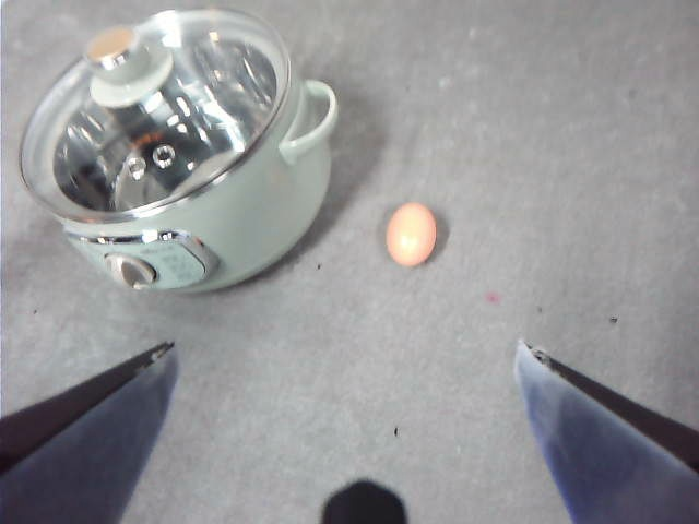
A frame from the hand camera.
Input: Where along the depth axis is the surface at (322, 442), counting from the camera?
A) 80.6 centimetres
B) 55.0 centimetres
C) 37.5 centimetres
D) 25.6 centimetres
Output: C)
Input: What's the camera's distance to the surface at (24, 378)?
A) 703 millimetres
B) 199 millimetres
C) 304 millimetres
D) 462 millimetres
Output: D)
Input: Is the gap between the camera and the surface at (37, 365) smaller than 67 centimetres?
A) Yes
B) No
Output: A)
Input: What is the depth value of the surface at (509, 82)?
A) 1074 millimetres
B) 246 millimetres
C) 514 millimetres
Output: C)
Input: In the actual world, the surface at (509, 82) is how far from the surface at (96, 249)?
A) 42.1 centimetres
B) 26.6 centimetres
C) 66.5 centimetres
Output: A)
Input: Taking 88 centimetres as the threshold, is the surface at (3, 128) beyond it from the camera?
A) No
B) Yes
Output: A)
